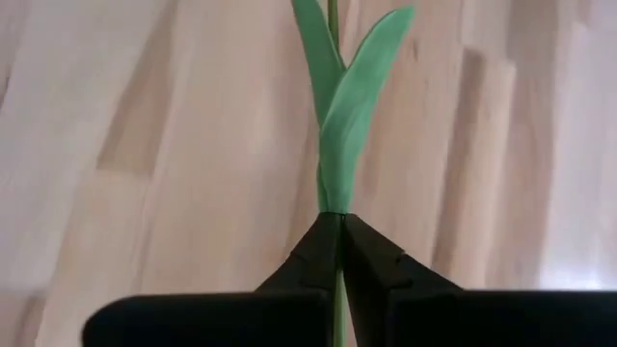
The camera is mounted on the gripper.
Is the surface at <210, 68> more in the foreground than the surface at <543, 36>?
yes
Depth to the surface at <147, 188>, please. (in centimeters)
17.6
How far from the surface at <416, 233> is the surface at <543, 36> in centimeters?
18.0
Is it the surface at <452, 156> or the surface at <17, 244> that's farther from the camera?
surface at <452, 156>
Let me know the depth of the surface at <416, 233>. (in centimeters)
20.4
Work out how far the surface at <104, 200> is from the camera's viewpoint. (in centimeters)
17.1
